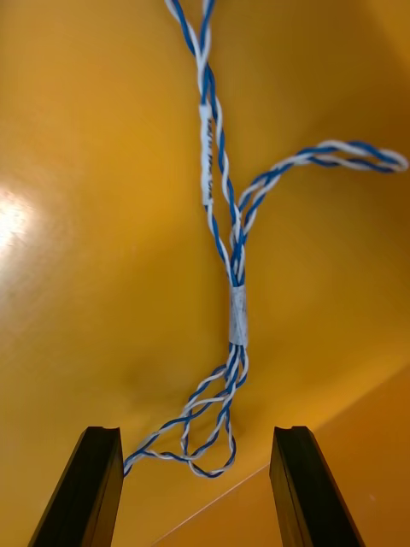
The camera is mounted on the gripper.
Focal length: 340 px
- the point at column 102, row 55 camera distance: 7 cm
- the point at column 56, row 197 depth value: 9 cm
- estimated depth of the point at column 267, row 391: 12 cm
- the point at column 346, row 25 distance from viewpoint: 8 cm
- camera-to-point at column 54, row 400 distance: 12 cm
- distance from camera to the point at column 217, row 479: 14 cm
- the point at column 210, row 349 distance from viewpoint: 11 cm
